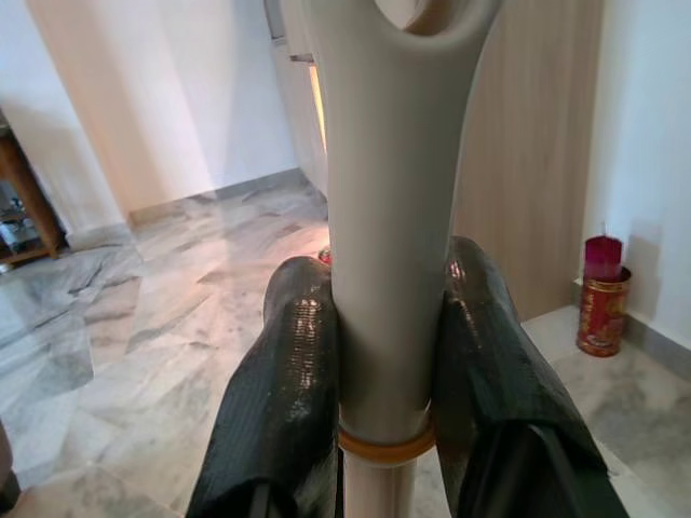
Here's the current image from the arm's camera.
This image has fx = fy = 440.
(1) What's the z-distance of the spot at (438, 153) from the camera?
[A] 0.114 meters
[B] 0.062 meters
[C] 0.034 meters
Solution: B
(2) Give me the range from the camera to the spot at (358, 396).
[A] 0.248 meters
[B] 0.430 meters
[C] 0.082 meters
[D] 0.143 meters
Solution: C
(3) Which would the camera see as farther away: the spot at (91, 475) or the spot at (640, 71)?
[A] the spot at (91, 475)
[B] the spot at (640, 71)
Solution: A
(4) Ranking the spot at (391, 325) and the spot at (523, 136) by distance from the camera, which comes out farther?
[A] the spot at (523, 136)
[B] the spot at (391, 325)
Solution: A
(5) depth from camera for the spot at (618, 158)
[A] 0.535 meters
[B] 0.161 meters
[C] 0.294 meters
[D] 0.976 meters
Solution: D
